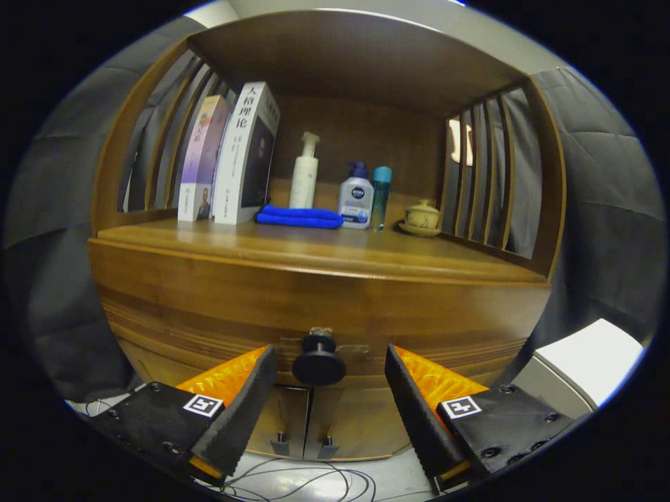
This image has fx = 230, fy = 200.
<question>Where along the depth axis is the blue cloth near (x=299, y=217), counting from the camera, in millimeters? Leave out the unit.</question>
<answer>346</answer>
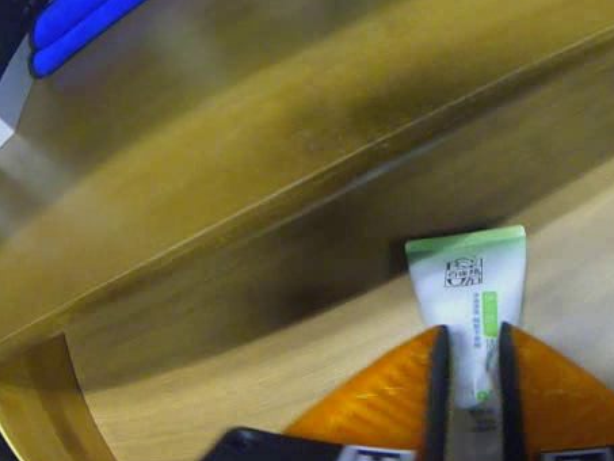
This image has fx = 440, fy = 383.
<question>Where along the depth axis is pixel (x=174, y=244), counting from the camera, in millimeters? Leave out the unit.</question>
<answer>122</answer>
